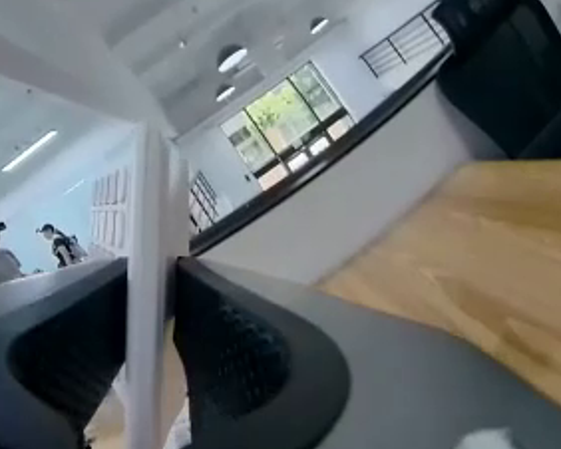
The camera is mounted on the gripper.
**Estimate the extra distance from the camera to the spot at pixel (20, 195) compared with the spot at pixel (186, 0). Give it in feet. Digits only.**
3.1

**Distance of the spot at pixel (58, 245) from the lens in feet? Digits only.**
12.0

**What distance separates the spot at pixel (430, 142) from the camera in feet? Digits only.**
3.0

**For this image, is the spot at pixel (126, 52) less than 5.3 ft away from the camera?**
no

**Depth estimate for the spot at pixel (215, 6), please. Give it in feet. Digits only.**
14.3

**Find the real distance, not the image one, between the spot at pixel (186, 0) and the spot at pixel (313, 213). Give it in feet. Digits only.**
14.9

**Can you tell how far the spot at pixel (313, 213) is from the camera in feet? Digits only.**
2.9

